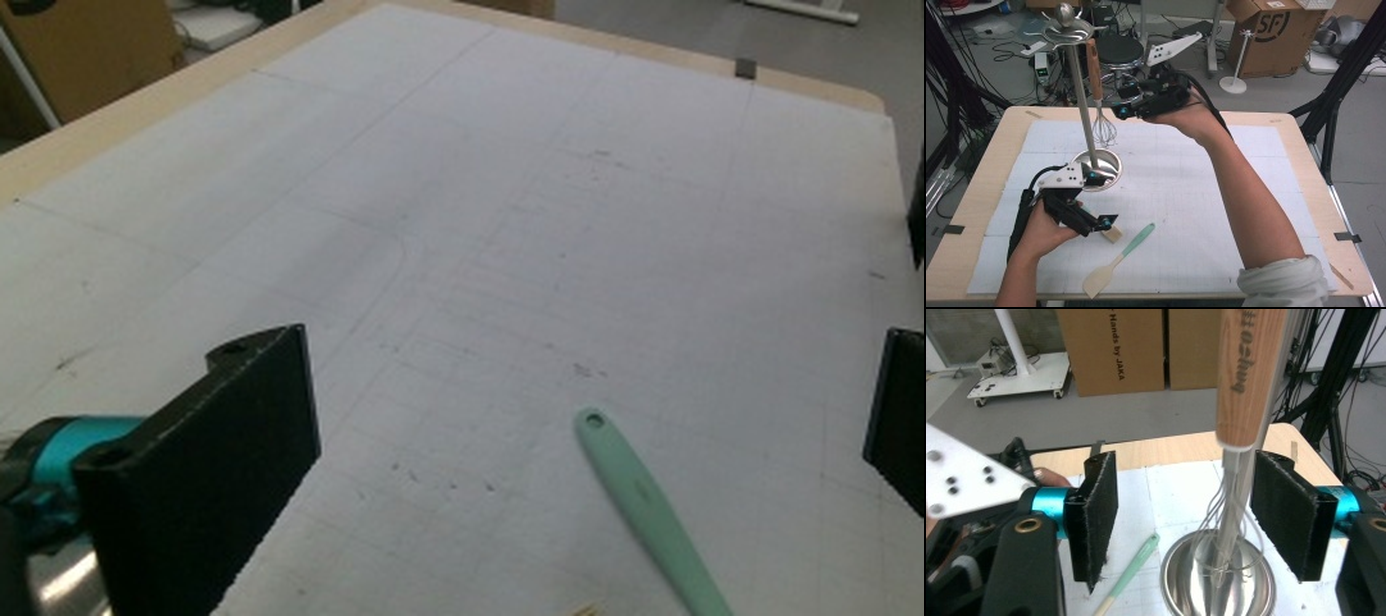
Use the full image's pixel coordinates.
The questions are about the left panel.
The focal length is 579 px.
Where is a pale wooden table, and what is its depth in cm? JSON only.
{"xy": [54, 161], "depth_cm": 36.7}
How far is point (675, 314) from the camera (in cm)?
30.8
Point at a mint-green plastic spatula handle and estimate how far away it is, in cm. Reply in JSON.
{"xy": [649, 514], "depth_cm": 22.3}
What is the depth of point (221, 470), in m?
0.07
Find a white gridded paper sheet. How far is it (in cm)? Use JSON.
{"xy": [502, 224], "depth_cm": 35.1}
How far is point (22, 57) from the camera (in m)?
1.31
